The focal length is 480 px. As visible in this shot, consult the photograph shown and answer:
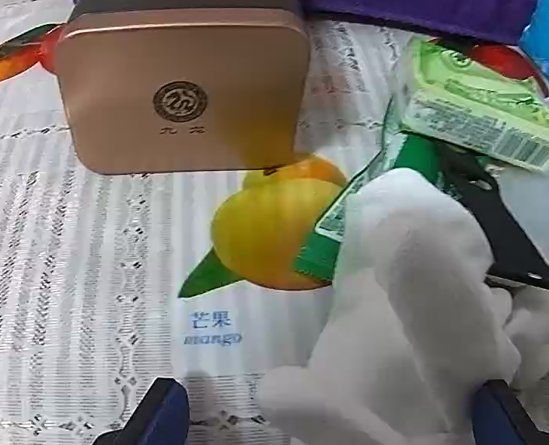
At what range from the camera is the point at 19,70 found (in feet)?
0.685

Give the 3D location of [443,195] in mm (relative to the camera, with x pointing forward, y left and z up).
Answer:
(125, -46, 8)

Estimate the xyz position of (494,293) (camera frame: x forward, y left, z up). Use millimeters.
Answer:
(116, -58, -18)

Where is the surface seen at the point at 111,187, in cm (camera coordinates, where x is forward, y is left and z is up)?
(17.0, 6.0, 1.3)

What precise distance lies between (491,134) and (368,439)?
13.7cm

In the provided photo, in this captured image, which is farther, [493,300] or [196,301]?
[196,301]

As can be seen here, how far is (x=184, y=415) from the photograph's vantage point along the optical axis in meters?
0.111

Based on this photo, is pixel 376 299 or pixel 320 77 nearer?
pixel 376 299

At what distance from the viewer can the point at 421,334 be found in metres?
0.103

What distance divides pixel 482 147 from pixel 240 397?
0.138m

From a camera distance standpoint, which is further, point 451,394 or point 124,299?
point 124,299

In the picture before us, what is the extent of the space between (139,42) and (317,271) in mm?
91

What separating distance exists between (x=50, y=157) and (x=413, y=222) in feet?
0.467

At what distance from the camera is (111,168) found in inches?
6.71

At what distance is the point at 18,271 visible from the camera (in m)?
0.144

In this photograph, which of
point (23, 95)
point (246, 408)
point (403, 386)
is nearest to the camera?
point (403, 386)

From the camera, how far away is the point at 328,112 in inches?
8.09

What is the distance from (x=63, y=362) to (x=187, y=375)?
0.126 feet

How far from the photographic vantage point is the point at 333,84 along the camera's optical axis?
0.219 m

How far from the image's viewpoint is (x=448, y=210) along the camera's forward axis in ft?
0.396

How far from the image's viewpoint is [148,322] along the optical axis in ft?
0.453

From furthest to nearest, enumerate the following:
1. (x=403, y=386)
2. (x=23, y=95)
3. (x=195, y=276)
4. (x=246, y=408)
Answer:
(x=23, y=95)
(x=195, y=276)
(x=246, y=408)
(x=403, y=386)

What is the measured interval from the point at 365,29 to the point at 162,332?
20.1 centimetres
